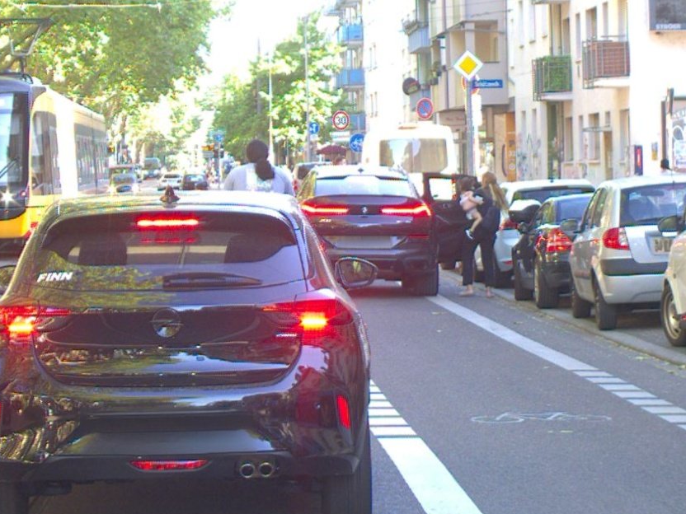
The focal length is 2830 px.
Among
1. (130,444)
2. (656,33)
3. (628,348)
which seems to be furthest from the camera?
(656,33)

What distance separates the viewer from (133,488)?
11.8 meters

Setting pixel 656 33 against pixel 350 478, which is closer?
pixel 350 478

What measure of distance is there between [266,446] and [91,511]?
0.76m

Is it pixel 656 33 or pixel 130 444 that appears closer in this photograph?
pixel 130 444

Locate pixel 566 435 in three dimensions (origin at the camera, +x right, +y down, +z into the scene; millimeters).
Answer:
(1310, 1039, 16592)

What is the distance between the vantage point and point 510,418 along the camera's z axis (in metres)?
17.8

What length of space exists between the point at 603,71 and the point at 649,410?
192ft

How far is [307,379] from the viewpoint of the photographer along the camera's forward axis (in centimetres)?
1136

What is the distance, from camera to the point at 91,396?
11378 millimetres

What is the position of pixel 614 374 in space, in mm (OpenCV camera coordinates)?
(2060, 885, 21538)

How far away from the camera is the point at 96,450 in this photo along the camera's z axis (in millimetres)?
11144

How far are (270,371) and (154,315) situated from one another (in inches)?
20.2

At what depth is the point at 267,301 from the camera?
11294mm

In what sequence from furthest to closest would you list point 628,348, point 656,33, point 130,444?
point 656,33 → point 628,348 → point 130,444

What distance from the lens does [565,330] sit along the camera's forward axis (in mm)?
27970

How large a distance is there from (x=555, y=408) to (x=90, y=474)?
763cm

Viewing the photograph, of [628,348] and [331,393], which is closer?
[331,393]

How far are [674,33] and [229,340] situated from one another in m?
54.9

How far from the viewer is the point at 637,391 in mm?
19924

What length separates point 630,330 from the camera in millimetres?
27500

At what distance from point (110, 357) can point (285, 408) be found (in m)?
0.73

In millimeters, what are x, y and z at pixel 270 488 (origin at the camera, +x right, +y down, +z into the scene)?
(-290, 920, 11339)
